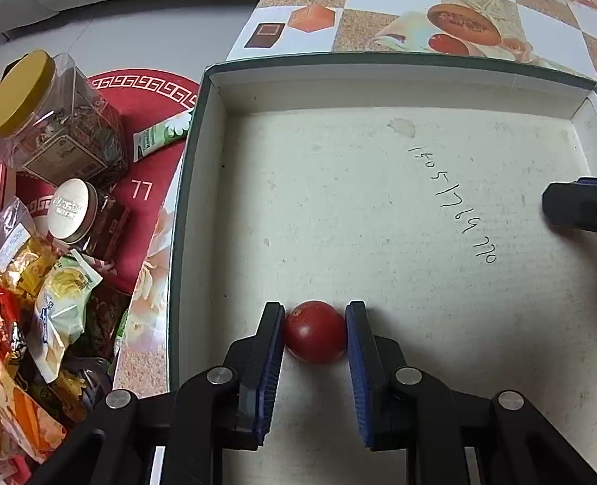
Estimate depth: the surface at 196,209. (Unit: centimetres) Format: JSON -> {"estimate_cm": 12.4}
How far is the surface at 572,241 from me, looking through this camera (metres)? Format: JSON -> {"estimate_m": 0.125}
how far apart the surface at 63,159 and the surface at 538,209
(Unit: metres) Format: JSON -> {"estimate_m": 0.433}
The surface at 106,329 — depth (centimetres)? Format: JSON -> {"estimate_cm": 30.2}
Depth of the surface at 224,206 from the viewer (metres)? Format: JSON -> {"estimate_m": 0.146}
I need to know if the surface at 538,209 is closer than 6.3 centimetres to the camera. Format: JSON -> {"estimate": false}
